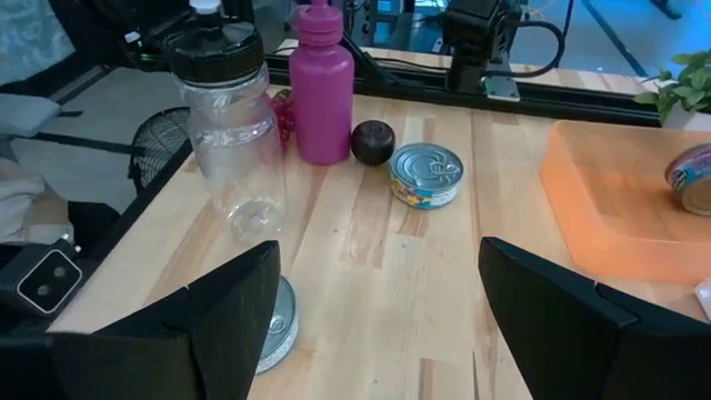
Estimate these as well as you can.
finger alignment to the pink bottle:
Left by 4.5cm, up by 3.3cm.
